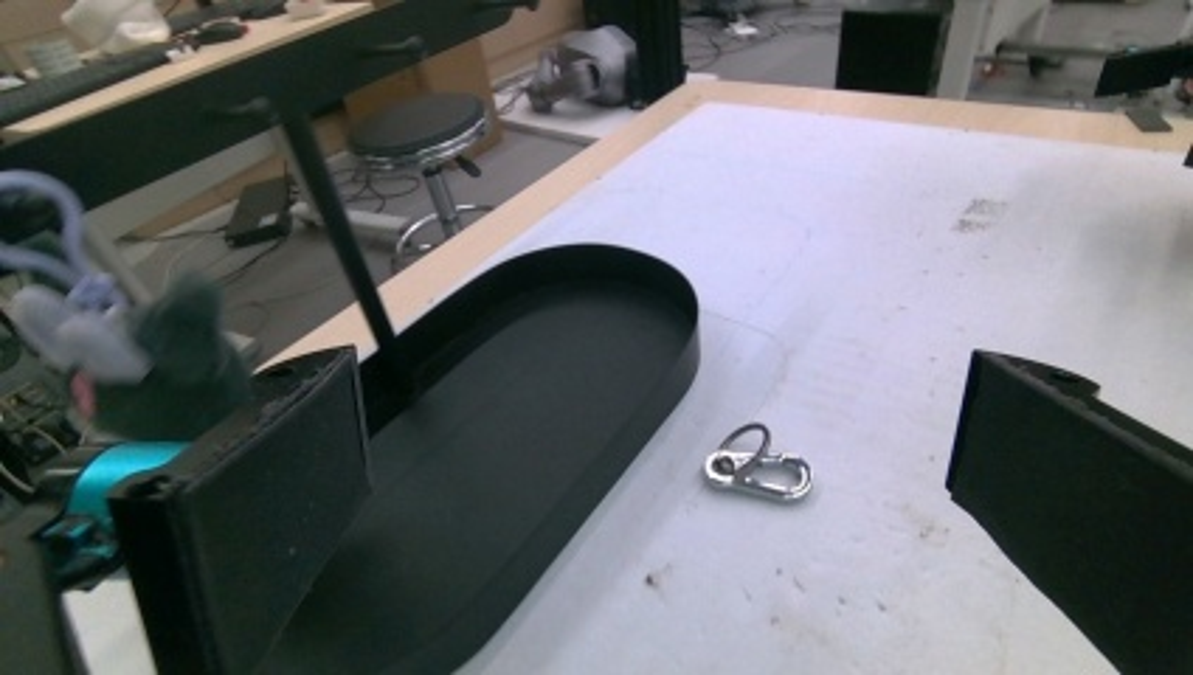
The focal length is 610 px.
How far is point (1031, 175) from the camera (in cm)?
45.3
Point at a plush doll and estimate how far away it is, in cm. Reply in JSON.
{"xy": [156, 369], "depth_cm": 19.8}
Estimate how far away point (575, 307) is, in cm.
40.0
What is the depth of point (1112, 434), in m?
0.066
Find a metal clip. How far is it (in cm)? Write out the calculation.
Location: (730, 468)
Edges: (723, 442), (789, 499)
Apparent span = sqrt((789 - 723)^2 + (499 - 442)^2) = 87 px
Actual span: about 4.2 cm
Depth = focal length * actual span / apparent span = 610 * 4.2 / 87 = 29.4 cm
